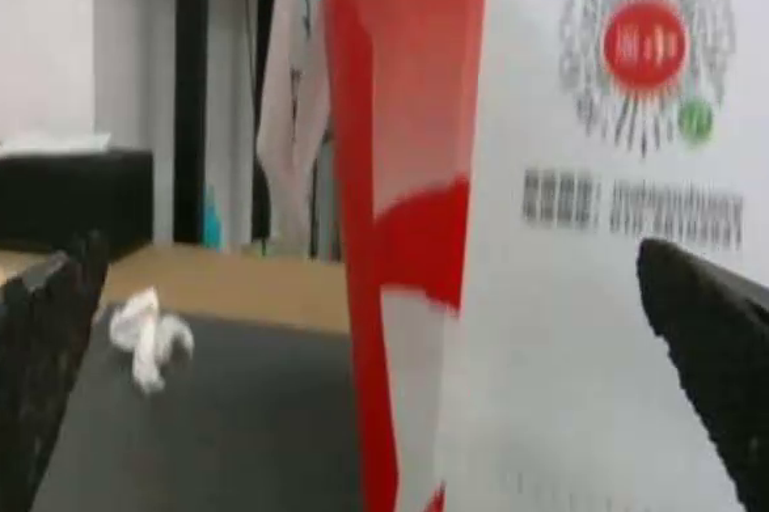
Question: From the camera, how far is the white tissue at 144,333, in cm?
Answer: Approximately 49.8 centimetres.

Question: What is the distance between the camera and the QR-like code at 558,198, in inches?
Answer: It's about 7.6 inches away.

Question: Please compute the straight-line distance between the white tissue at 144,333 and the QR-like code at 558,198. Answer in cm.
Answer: Looks like 37.6 centimetres.

